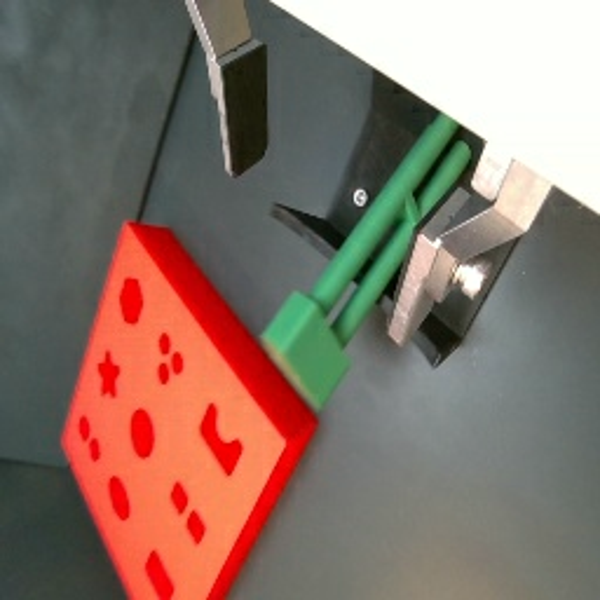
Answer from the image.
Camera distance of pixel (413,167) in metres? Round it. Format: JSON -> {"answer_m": 0.20}
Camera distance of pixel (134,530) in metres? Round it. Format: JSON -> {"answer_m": 0.36}
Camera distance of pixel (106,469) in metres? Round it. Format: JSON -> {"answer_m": 0.38}
